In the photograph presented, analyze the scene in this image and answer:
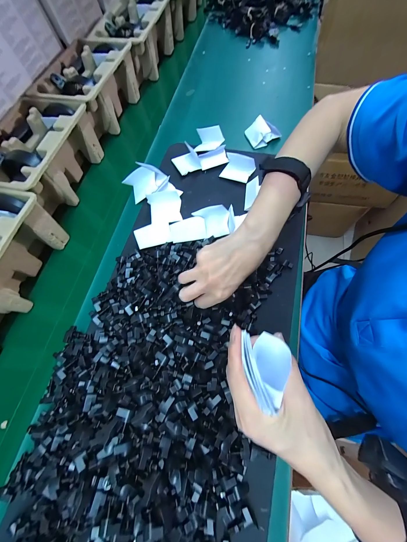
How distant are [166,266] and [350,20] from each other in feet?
2.44

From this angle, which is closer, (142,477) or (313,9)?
(142,477)

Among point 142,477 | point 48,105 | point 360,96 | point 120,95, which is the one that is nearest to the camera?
point 142,477

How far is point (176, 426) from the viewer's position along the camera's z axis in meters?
0.24

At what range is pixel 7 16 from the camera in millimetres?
399

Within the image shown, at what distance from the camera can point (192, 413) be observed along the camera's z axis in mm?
250

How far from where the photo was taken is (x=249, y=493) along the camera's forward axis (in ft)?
0.84

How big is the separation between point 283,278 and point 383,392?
17.9 centimetres

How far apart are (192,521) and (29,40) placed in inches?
33.04

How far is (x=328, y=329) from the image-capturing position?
375 millimetres

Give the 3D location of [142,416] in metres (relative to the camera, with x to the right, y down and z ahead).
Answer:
(-0.065, 0.154, 0.228)

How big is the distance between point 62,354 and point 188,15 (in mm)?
1027

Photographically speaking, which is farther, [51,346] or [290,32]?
[290,32]

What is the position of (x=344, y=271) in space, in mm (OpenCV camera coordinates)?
(285, 0, 437)

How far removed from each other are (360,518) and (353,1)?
0.92 metres

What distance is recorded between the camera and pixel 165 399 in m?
0.25

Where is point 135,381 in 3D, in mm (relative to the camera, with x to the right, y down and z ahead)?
(-79, 128, 251)

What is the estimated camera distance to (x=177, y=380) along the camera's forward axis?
0.26 meters

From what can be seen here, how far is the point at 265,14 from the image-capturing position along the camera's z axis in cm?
63.4

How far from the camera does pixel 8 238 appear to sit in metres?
0.31

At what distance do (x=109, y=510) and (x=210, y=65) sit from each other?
3.023ft

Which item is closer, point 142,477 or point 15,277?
point 142,477

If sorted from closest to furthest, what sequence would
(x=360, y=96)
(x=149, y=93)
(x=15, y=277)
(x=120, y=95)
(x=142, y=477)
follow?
(x=142, y=477)
(x=360, y=96)
(x=15, y=277)
(x=120, y=95)
(x=149, y=93)
